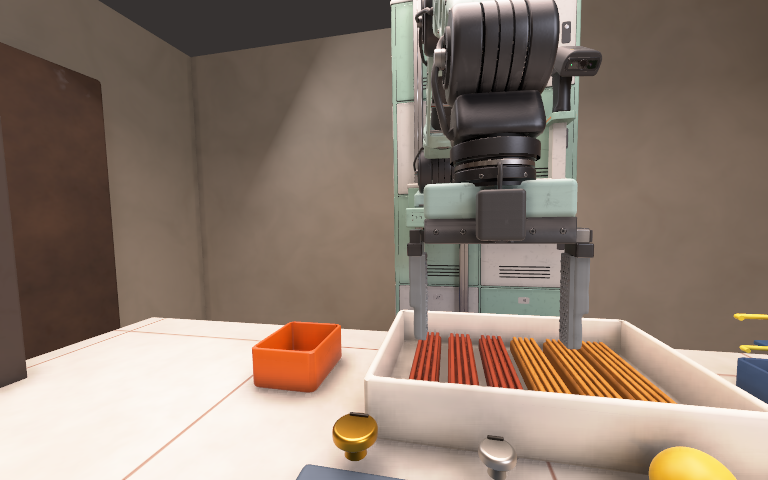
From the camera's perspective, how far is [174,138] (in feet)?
8.304

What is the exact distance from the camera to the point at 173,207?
8.270ft

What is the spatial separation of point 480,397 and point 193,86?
333.5 cm

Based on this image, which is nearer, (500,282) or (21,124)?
(500,282)

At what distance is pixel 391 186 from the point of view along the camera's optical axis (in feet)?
7.906

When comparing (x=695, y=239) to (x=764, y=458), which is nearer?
(x=764, y=458)

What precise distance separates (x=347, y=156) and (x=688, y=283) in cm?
253.6

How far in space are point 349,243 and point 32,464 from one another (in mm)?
2211

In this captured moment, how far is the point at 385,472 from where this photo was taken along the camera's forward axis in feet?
0.976

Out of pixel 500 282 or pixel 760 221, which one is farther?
pixel 760 221

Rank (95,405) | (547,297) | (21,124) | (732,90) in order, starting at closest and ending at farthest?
(95,405) < (547,297) < (21,124) < (732,90)

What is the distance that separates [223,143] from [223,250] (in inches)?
36.94

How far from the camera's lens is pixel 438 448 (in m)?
0.327

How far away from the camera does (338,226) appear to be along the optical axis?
2524mm

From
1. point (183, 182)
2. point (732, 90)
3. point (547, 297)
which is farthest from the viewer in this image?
point (183, 182)

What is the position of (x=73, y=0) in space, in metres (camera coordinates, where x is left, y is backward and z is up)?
(1.864, -1.852, 1.437)

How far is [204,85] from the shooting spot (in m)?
2.683

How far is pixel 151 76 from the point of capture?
2.337 metres

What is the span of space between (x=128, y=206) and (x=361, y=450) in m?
2.626

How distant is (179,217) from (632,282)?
11.402ft

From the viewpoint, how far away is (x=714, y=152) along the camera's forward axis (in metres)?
1.966

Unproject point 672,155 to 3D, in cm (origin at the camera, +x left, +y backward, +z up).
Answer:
(-188.2, -201.3, 55.1)

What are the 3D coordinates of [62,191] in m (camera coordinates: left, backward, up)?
(1.576, -1.512, 0.238)
